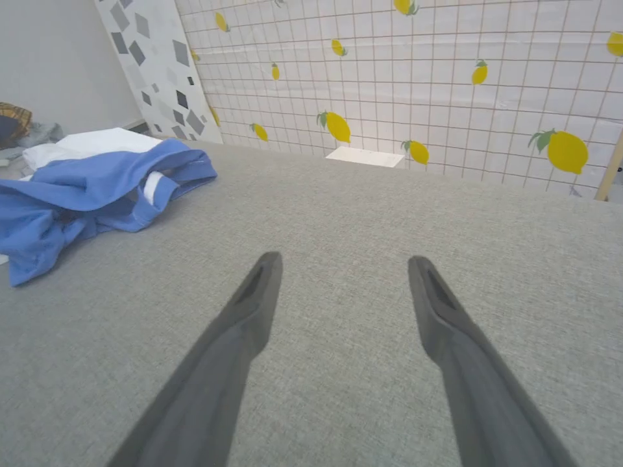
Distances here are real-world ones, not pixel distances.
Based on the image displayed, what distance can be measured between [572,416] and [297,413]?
0.424ft

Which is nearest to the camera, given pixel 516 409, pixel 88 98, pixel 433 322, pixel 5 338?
pixel 516 409

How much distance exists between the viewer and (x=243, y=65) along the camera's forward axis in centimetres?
105.0

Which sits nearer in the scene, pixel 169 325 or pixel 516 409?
pixel 516 409

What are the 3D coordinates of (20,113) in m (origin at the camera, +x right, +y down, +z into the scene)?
(-1.058, -0.438, 1.183)

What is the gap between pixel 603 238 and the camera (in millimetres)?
227

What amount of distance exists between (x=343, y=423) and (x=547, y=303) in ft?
0.46

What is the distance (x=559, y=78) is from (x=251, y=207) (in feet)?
2.20

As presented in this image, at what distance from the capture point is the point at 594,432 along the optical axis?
0.426ft

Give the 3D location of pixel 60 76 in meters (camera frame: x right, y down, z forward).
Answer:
(-1.269, -0.796, 1.642)

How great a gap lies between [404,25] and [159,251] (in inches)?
28.71

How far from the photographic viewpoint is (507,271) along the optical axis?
0.692ft

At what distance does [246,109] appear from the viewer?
1.16m

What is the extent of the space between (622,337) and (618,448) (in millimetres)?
64

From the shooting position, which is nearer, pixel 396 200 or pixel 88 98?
pixel 396 200

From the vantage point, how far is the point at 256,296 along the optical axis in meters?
0.09

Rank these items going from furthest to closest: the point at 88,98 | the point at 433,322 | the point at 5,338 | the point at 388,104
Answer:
the point at 88,98, the point at 388,104, the point at 5,338, the point at 433,322

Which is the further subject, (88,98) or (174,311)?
(88,98)

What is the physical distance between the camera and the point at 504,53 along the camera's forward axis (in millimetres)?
624

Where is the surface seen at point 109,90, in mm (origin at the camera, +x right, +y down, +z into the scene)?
(-1127, -804, 1834)

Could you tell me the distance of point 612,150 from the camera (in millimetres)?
601

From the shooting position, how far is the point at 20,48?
1496mm

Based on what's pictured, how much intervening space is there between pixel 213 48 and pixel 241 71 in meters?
0.12
